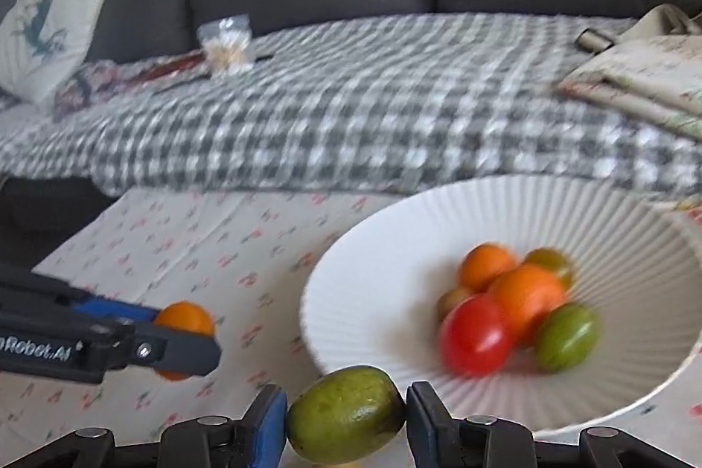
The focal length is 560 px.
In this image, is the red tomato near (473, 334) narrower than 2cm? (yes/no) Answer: No
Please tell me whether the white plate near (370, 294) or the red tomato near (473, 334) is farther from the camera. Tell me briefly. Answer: Probably the white plate.
